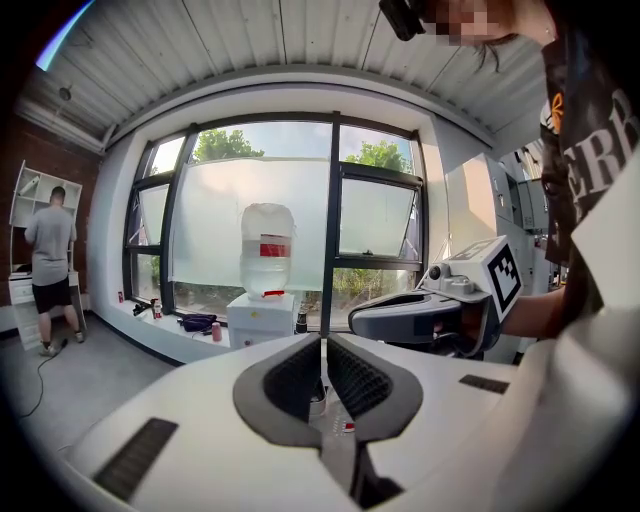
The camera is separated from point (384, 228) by 4.4ft.
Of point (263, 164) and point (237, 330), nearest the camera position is point (237, 330).
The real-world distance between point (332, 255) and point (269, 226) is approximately 2.2ft.
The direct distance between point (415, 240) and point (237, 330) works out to 5.3ft.
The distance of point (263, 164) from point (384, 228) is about 4.3ft.
